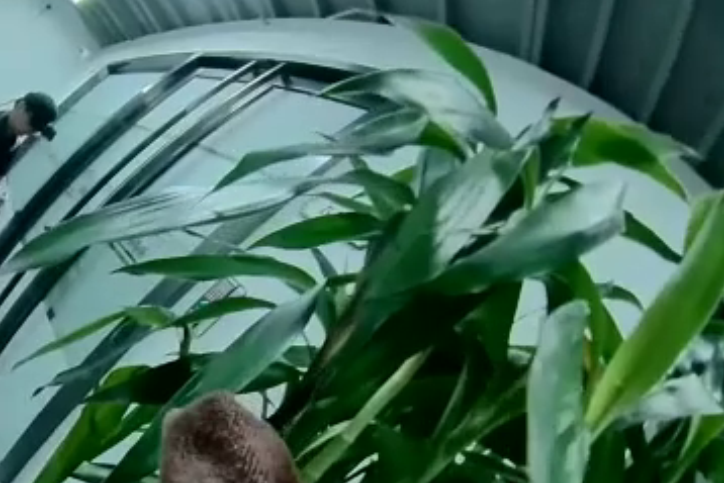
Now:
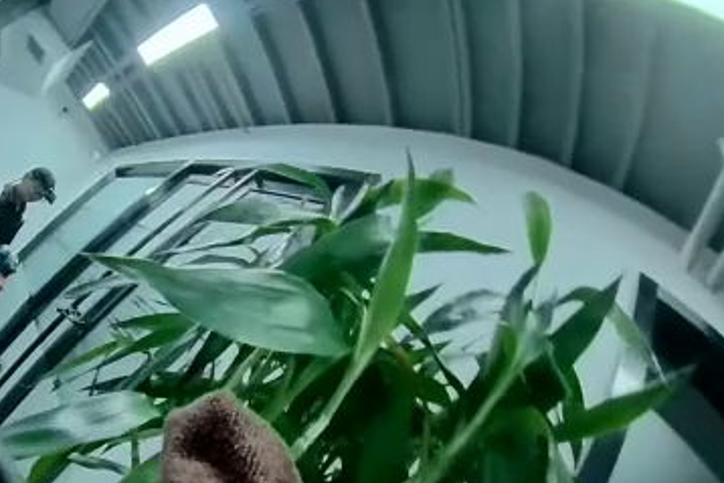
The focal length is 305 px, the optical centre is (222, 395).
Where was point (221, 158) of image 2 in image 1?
[235, 50]
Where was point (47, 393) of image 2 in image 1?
[40, 326]
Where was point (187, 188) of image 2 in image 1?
[193, 83]
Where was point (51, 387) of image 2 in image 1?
[47, 316]
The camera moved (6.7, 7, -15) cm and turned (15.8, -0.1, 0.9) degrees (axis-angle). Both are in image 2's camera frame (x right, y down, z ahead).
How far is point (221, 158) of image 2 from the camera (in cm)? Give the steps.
Same point in image 1: (235, 50)
Lens distortion: too large to triangulate
Depth: about 200.9 cm
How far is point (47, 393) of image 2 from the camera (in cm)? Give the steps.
Same point in image 1: (40, 326)
Lens distortion: too large to triangulate
Depth: about 157.0 cm
